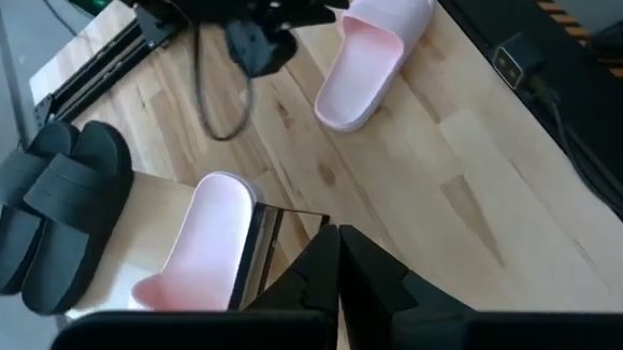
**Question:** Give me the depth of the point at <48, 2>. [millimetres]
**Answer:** 2503 millimetres

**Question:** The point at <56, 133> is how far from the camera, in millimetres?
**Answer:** 459 millimetres

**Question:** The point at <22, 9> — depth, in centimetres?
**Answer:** 262.0 centimetres

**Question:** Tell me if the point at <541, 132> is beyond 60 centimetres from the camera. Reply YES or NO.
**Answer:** NO

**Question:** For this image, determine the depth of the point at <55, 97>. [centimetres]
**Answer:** 73.8 centimetres

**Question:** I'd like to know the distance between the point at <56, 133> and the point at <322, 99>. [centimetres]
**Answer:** 35.9 centimetres

